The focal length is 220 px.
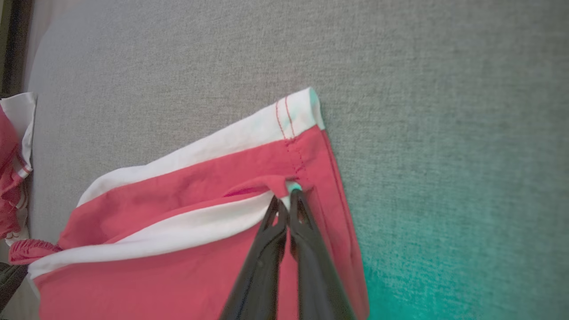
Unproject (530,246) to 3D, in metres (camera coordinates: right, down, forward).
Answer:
(0.088, 0.025, 0.074)

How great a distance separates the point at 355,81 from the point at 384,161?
1.64 inches

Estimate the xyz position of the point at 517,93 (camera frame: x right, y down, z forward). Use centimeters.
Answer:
(8.5, -3.1, 7.6)

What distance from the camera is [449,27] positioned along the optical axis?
0.286 ft

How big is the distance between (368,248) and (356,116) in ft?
0.208

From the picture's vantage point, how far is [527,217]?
7.5cm

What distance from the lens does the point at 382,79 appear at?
0.100m

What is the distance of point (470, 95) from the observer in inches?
3.29

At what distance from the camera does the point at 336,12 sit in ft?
0.371

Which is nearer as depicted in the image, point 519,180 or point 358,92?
point 519,180

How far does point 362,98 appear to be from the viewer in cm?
10.5

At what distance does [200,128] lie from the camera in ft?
0.499

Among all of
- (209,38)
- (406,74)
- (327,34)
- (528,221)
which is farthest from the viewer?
(209,38)

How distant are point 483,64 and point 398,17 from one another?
0.042 metres

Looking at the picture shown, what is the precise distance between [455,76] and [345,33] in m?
0.056

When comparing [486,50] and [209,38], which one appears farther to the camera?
[209,38]

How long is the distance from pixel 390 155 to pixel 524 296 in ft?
0.233

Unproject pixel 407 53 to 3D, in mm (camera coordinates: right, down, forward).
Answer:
(54, -55, 95)

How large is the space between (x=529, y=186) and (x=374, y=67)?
77mm

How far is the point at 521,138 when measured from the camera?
0.249 feet

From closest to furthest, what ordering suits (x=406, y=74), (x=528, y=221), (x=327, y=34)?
(x=528, y=221) → (x=406, y=74) → (x=327, y=34)

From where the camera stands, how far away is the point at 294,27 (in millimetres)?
126

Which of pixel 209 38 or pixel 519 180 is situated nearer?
pixel 519 180
